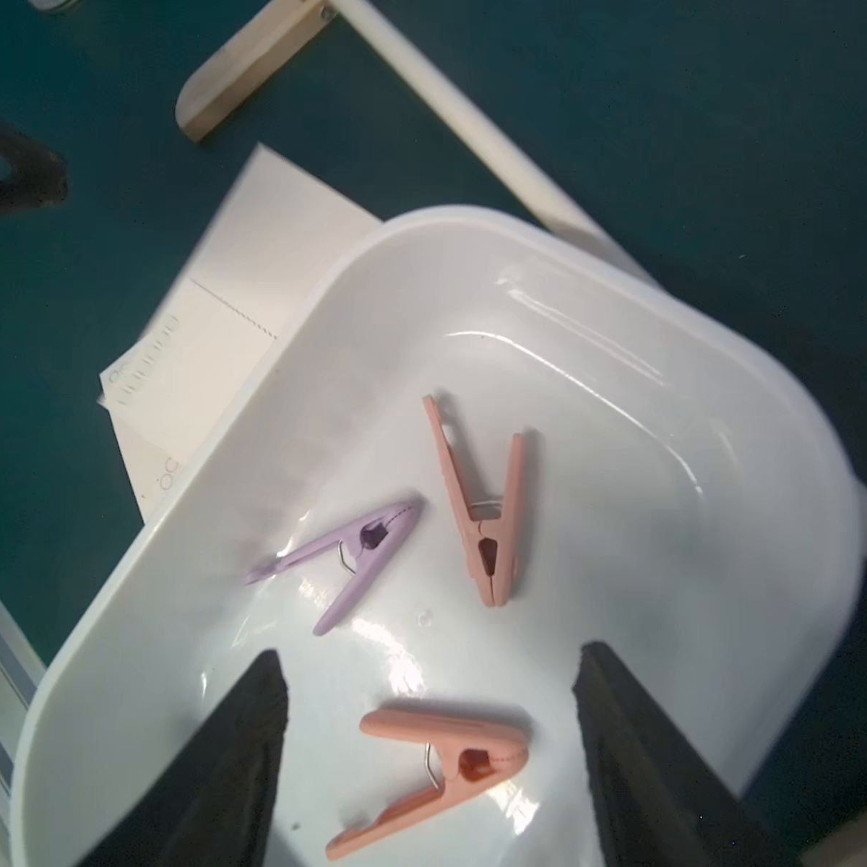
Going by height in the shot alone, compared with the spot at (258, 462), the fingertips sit lower.
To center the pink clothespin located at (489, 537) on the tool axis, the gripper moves 2.5 centimeters right and 3.7 centimeters down.
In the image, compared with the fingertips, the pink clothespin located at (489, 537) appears higher.
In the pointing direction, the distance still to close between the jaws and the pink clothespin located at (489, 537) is 8.4 centimeters.
